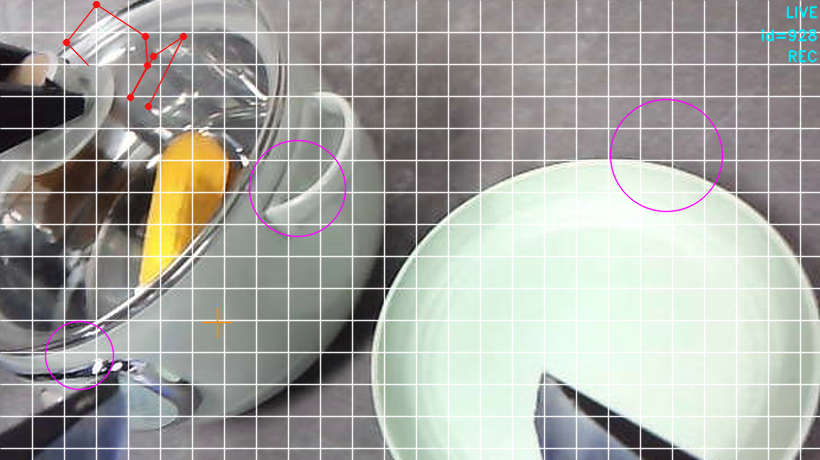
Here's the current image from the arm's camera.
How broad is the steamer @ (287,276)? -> Approx. 18.3 cm.
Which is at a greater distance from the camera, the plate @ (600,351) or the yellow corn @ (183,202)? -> The yellow corn.
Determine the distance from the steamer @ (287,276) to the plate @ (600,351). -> Approx. 15.7 cm.
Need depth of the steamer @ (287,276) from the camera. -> Approx. 35.5 cm.
